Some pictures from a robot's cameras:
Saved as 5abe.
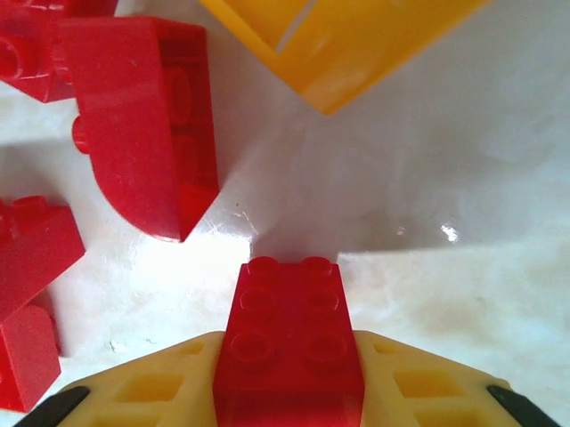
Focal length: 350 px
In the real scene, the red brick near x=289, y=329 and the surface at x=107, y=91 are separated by 67 mm, point to point.
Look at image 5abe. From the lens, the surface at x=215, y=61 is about 94 mm away.
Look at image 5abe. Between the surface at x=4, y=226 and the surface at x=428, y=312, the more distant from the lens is the surface at x=428, y=312.
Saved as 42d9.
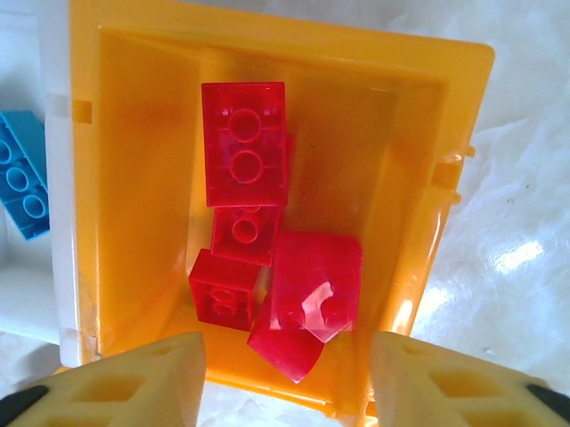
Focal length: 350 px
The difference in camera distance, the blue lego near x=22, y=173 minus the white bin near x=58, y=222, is 59 mm.
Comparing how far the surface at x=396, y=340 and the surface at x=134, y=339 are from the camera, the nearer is the surface at x=396, y=340.
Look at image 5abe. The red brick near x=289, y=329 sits 87 mm from the camera.
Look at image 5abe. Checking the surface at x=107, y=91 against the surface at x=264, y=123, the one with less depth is the surface at x=107, y=91.
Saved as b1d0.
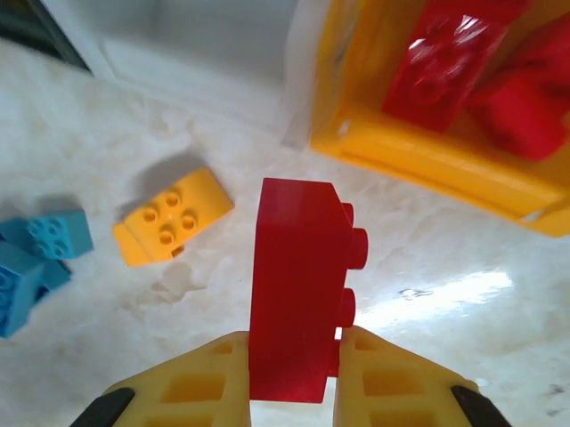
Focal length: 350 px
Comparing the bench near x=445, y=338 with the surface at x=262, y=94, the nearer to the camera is the surface at x=262, y=94.
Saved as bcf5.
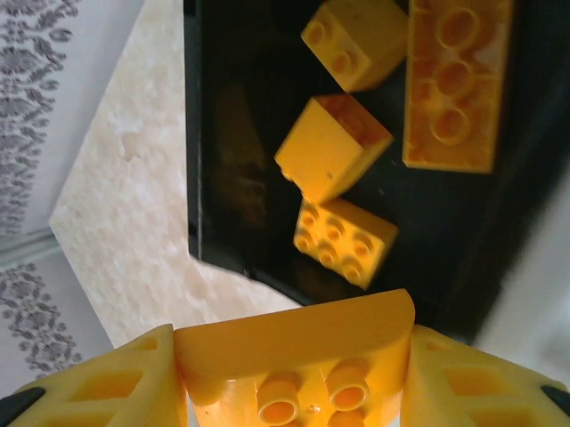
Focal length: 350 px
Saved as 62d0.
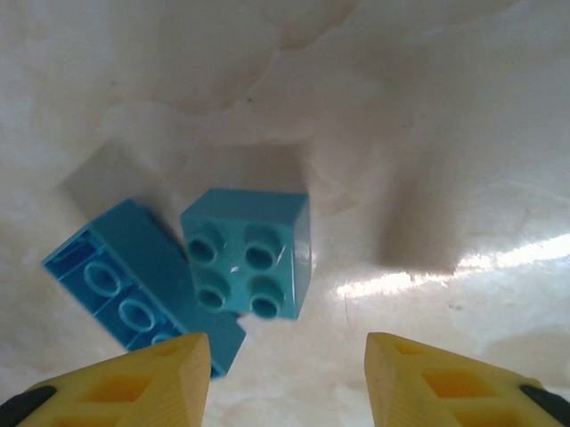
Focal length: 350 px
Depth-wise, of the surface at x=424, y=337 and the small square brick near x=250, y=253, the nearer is the small square brick near x=250, y=253.
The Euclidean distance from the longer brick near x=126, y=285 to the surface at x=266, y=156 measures 61 mm.
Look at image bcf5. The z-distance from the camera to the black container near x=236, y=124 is 144 mm.
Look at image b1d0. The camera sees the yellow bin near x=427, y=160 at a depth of 146 mm.
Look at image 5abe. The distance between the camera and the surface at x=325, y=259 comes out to 114 mm.
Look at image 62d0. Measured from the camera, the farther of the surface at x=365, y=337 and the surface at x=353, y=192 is the surface at x=365, y=337.
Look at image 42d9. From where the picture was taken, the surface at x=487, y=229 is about 181 mm away.
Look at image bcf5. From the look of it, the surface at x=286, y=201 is 194 mm from the camera.
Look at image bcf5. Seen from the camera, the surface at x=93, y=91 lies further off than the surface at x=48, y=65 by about 55 mm.
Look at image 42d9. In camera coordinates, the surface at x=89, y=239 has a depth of 125 mm.
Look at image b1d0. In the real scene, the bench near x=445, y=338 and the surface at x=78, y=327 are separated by 284 mm, point to point.
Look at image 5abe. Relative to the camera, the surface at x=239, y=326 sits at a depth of 89 mm.
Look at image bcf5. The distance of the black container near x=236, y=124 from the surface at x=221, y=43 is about 31 mm.
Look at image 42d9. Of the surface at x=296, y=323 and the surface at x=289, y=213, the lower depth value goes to the surface at x=296, y=323.
